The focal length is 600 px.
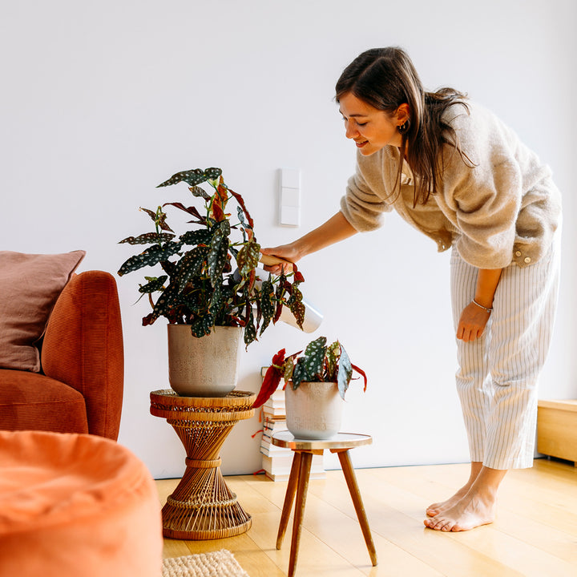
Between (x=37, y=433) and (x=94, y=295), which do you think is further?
(x=94, y=295)

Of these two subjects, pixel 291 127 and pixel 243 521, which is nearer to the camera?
pixel 243 521

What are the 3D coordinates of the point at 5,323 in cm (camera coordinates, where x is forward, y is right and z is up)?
(155, -73, -9)

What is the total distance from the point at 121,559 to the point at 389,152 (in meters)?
1.35

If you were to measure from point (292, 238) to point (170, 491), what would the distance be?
1.02 meters

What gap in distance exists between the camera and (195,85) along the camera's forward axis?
88.8 inches

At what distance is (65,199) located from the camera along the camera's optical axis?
6.87ft

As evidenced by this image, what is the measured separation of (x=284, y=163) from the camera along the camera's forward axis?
92.9 inches

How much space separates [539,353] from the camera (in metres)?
1.67

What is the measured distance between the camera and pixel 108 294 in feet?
4.60

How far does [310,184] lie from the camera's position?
2.40 meters

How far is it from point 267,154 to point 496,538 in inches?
60.4

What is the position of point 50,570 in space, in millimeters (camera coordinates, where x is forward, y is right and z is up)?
(379, -150, -178)

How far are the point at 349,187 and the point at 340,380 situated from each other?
740 millimetres

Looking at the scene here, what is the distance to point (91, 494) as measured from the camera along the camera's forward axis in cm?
41

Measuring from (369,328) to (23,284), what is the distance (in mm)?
1346

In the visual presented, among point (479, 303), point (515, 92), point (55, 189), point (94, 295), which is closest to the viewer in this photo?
point (94, 295)

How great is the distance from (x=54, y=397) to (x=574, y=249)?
2.45 meters

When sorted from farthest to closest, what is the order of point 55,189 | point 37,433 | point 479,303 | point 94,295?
point 55,189 > point 479,303 > point 94,295 > point 37,433

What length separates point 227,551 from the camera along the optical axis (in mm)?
1366

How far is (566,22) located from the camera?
2.86 metres

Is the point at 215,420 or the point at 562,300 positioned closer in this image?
the point at 215,420

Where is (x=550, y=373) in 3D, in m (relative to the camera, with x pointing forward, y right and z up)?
(2.77, 1.21, -0.39)
